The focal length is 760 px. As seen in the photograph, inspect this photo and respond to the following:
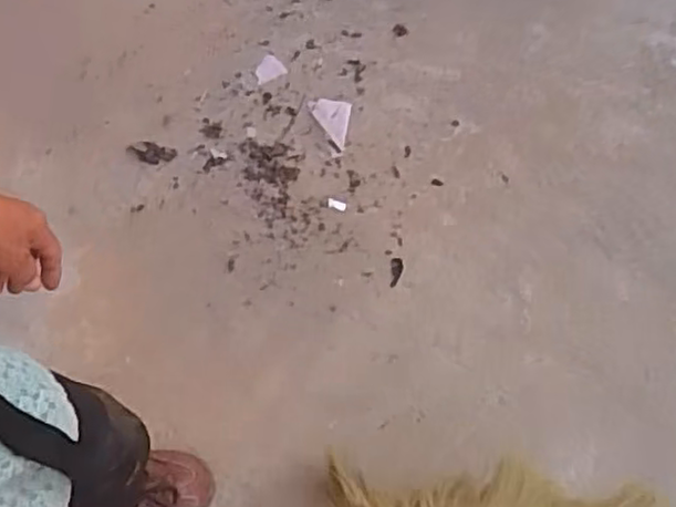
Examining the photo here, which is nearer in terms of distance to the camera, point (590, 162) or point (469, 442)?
point (469, 442)

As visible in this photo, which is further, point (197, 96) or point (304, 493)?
point (197, 96)

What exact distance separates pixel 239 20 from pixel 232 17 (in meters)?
0.01

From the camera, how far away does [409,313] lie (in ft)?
4.05

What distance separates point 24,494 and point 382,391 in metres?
0.70

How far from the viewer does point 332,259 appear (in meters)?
1.25

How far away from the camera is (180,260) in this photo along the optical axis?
122.7 centimetres

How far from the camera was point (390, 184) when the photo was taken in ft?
4.27

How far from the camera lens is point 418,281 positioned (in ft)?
4.11

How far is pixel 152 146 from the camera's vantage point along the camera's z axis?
127.3 cm

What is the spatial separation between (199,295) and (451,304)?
0.40m

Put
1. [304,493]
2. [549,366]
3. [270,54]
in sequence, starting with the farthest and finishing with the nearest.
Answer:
[270,54], [549,366], [304,493]

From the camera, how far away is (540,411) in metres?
1.20

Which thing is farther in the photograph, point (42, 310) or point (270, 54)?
point (270, 54)

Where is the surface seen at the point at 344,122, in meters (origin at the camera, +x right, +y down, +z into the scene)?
(0.010, -0.227, 1.323)

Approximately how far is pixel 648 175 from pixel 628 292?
21.6 centimetres

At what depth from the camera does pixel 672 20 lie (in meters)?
1.47

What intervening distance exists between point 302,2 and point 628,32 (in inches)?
23.57

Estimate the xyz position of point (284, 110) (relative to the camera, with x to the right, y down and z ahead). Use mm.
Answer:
(-94, -251, 1327)

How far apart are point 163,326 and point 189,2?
612mm

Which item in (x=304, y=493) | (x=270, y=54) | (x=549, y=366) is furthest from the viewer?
(x=270, y=54)

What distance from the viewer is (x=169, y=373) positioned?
1.16 metres

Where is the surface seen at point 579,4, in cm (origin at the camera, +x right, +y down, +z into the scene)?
(44.0, -46.0, 145.7)
